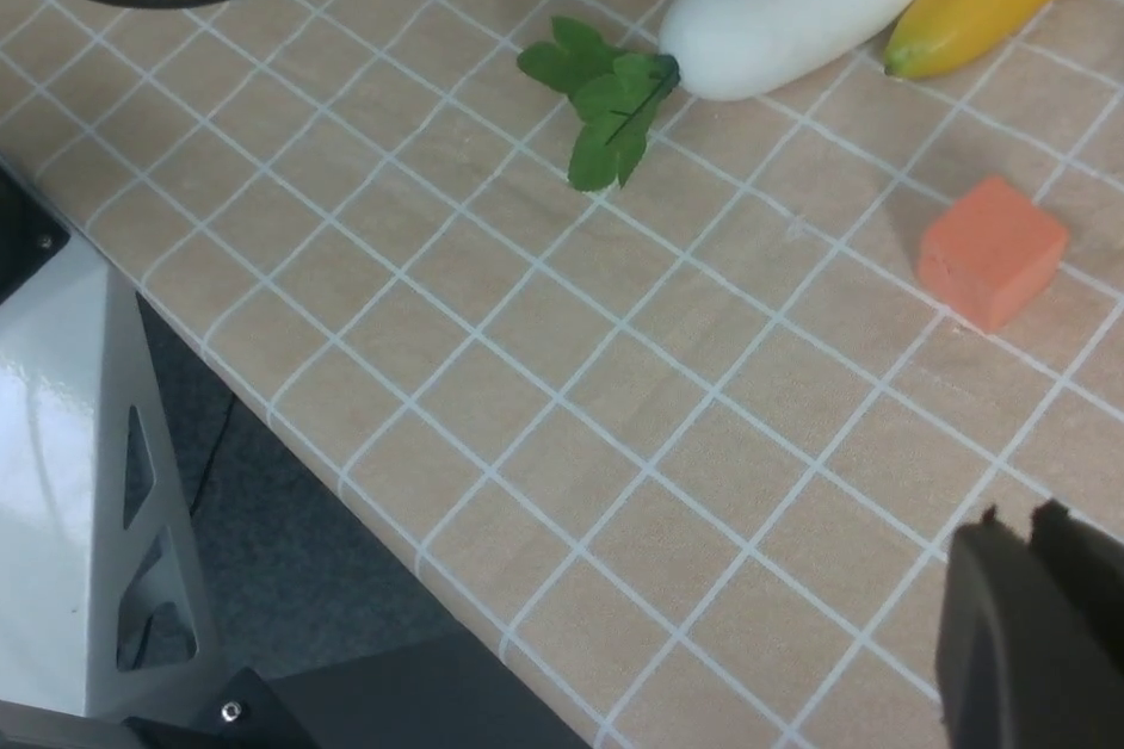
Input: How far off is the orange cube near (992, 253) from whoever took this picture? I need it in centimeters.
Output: about 37.9 cm
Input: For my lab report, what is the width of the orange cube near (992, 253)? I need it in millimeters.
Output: about 46 mm
